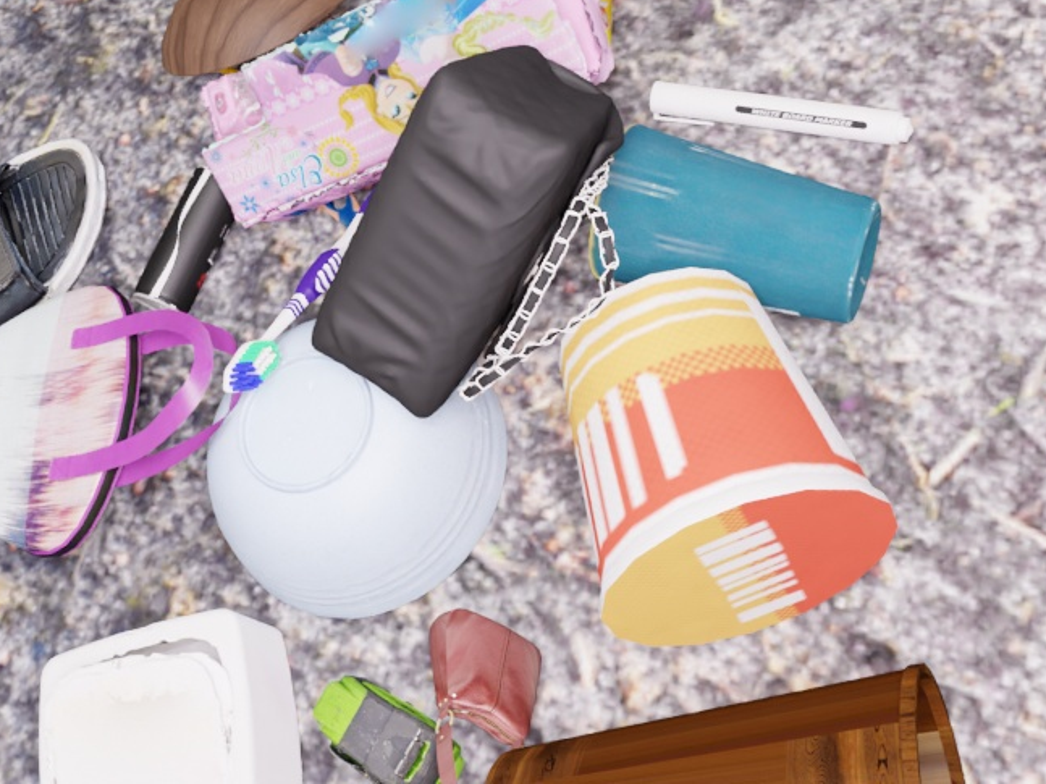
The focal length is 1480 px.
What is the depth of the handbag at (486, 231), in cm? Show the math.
Opposite edges: (555, 64), (359, 375)
True size across the view: about 16.4 cm
Apparent size = sqrt((555 - 359)^2 + (375 - 64)^2) = 368 px
Distance = focal length * true size / apparent size = 1480 * 16.4 / 368 = 66.0 cm
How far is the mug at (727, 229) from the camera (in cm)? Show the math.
Opposite edges: (602, 194), (869, 277)
True size across the view: about 13.1 cm
Apparent size = sqrt((869 - 602)^2 + (277 - 194)^2) = 280 px
Distance = focal length * true size / apparent size = 1480 * 13.1 / 280 = 69.2 cm
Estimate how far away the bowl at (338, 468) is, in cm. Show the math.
Opposite edges: (221, 425), (486, 532)
True size across the view: about 13.6 cm
Apparent size = sqrt((486 - 221)^2 + (532 - 425)^2) = 286 px
Distance = focal length * true size / apparent size = 1480 * 13.6 / 286 = 70.4 cm
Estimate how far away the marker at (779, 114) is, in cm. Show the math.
Opposite edges: (647, 99), (913, 128)
True size across the view: about 13.4 cm
Apparent size = sqrt((913 - 647)^2 + (128 - 99)^2) = 268 px
Distance = focal length * true size / apparent size = 1480 * 13.4 / 268 = 74.0 cm
